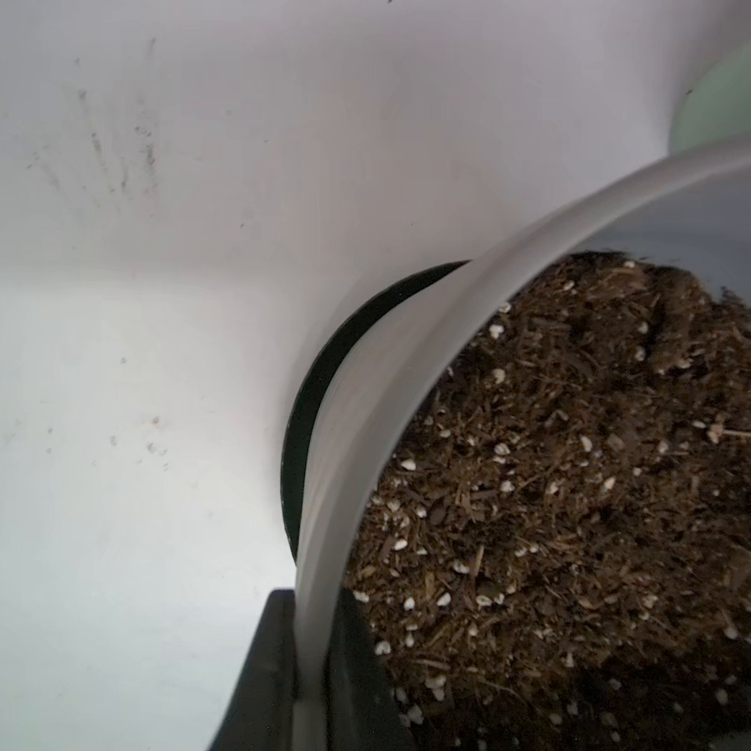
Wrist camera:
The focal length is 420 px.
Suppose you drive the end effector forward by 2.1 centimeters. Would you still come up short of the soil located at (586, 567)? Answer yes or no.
Yes
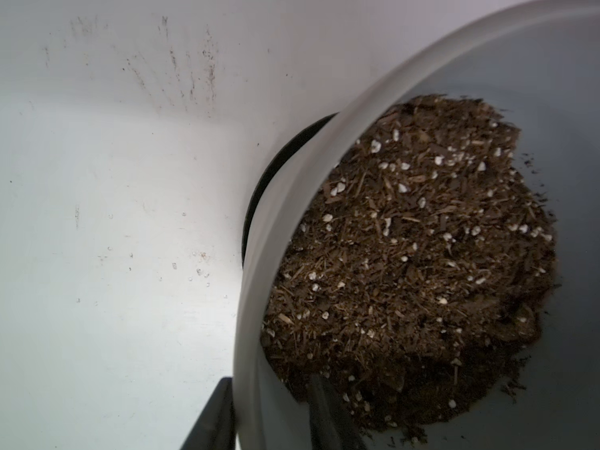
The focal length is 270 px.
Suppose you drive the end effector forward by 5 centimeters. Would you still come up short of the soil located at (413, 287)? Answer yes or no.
Yes
